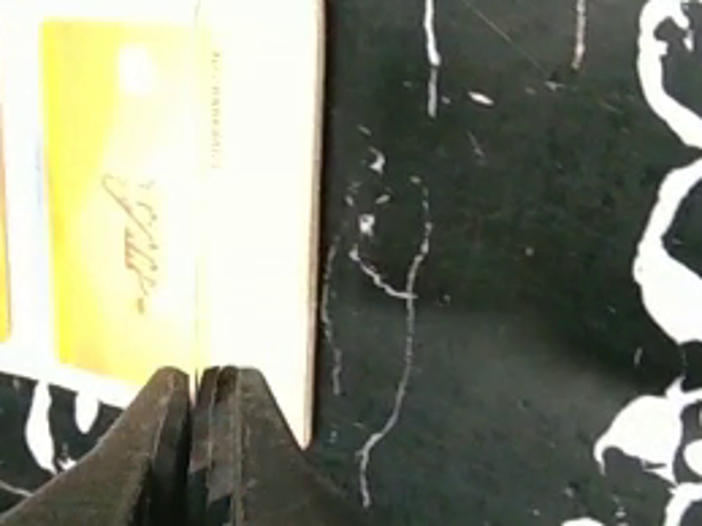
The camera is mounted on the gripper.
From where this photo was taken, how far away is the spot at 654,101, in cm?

19.6

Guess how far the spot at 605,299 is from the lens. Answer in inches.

8.2

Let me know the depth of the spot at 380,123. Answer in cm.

21.9

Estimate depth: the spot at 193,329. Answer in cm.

24.2

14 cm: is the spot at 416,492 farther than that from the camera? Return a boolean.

True

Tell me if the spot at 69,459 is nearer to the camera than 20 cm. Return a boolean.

False

